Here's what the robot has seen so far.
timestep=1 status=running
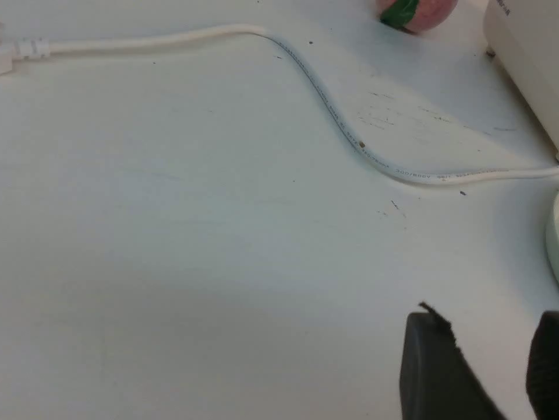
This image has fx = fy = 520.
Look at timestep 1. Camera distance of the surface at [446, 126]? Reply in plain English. Depth: 40.8 cm.
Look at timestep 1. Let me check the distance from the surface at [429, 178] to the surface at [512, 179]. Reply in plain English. Best guess: 8.3 cm.
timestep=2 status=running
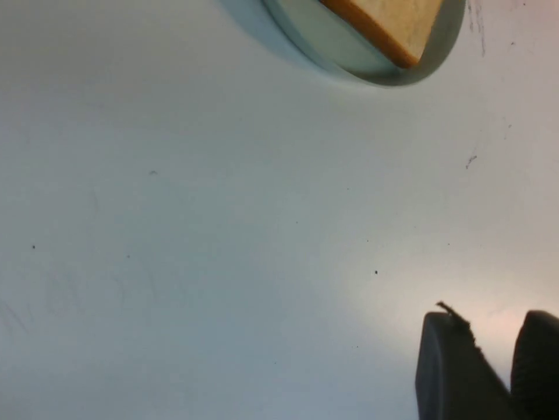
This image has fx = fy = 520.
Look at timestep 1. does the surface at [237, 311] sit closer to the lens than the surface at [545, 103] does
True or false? true
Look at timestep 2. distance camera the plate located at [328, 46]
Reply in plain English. 30.2 cm.
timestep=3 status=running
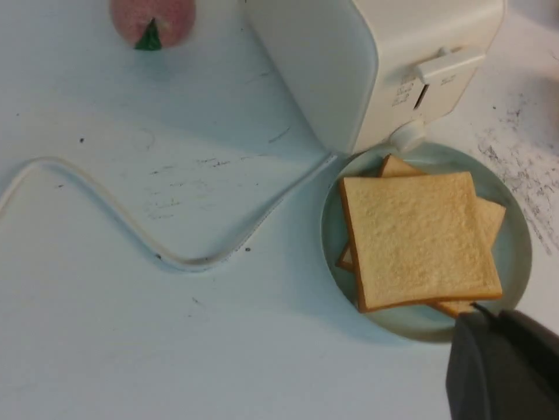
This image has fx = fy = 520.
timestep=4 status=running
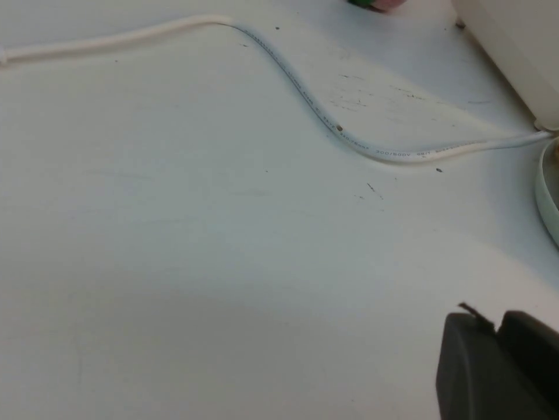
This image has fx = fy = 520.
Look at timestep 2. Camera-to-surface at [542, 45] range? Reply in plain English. 46.3 cm.
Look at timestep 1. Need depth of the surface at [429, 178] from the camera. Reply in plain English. It's roughly 34.2 cm from the lens.
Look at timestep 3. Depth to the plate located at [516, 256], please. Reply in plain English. 45.3 cm or so.
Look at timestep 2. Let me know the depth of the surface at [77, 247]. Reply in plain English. Looks like 21.9 cm.
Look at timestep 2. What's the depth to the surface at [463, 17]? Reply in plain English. Roughly 39.4 cm.
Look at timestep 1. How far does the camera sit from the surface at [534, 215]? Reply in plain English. That's 36.0 cm.
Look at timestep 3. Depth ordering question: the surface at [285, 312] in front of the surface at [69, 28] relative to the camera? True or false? true
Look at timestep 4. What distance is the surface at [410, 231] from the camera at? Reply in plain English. Somewhere near 29.8 cm.
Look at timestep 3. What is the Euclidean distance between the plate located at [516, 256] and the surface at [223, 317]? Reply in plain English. Around 25.6 cm, point to point.
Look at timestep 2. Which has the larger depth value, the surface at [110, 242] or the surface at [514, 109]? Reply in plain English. The farther one is the surface at [514, 109].
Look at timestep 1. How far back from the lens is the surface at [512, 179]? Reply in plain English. Estimated at 38.4 cm.
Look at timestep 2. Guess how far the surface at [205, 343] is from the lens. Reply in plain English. The camera is 25.3 cm from the surface at [205, 343].
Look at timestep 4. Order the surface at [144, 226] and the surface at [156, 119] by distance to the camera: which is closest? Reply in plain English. It's the surface at [144, 226].
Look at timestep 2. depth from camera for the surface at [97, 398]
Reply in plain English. Depth: 22.2 cm.
